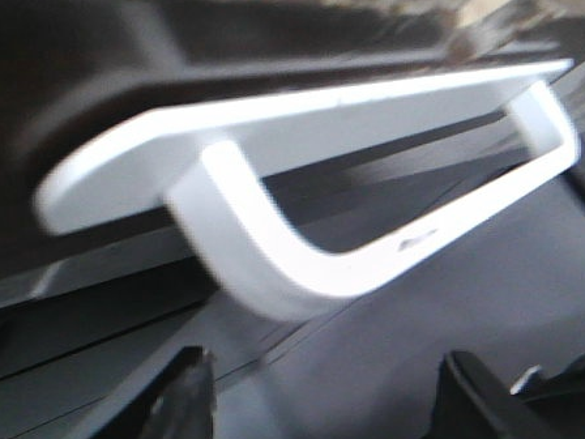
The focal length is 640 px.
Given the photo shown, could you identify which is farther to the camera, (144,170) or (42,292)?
(42,292)

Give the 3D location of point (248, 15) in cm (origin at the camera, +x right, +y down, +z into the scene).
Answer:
(-0.7, -3.1, 9.8)

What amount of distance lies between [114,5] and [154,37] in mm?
10

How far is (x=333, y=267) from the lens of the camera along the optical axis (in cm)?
12.1

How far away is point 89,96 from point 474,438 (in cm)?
7.5

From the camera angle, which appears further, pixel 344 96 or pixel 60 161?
pixel 344 96

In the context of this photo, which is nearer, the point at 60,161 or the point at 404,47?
the point at 60,161

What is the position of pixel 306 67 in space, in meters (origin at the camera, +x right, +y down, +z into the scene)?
(0.003, -0.029, 0.123)

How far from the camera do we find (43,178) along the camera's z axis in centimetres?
10.9

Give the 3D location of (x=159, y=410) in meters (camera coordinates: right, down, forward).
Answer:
(-0.018, 0.026, 0.088)

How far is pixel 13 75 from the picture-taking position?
8.4cm

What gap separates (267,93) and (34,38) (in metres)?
0.05

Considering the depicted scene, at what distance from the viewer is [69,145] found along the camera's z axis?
10.4 centimetres

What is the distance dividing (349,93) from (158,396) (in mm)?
76

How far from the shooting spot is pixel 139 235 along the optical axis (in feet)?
0.53

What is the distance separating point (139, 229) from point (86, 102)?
5.5 centimetres

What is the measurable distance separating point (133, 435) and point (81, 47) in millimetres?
50

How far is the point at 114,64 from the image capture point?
92mm

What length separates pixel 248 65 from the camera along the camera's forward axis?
111 mm

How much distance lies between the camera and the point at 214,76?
10.8 cm

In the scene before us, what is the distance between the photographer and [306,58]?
0.12 metres

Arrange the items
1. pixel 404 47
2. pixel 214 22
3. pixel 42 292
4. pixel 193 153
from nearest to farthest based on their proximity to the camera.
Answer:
pixel 214 22 < pixel 193 153 < pixel 404 47 < pixel 42 292

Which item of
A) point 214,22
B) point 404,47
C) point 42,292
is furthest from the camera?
point 42,292
